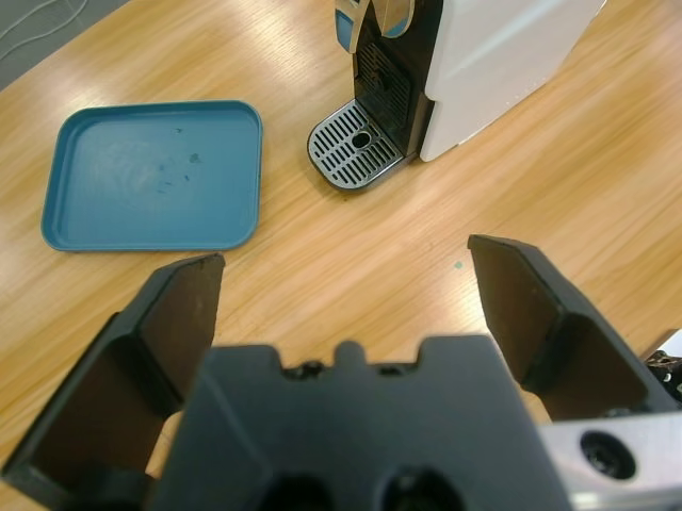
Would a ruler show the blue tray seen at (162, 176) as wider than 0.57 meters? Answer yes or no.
no

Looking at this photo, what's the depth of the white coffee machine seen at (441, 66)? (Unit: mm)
198 millimeters

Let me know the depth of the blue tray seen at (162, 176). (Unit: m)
0.349 meters

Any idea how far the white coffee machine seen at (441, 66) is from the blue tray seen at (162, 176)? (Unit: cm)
30.5 centimeters

